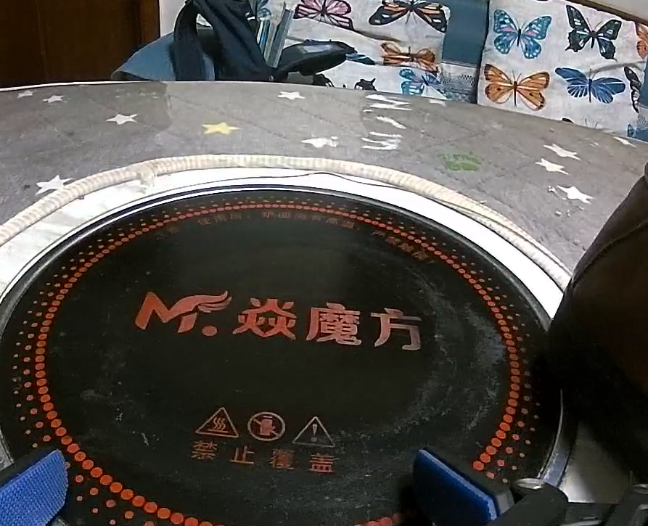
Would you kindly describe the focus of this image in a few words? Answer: Slightly soft but mostly clear
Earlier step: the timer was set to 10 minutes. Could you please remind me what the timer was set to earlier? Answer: 10 minutes
Which object, the round black cooktop at [260, 364] or the spot at [92, 109], has more distance to the camera? Answer: the spot at [92, 109]
In the actual world, the spot at [24, 347] is how far from the round black cooktop at [260, 364]? No need to be exact. Answer: 9 centimetres
What depth does the camera see the spot at [226, 9] at? No need to be exact. Answer: 107 centimetres
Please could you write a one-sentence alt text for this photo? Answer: A round black panel with orange dots and Chinese lettering sits in front of a grey star-patterned cloth and butterfly-print cushions.
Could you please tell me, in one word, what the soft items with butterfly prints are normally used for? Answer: Cushioning
need distance the spot at [226, 9] to the spot at [92, 109]
No need to be exact. Answer: 78 centimetres
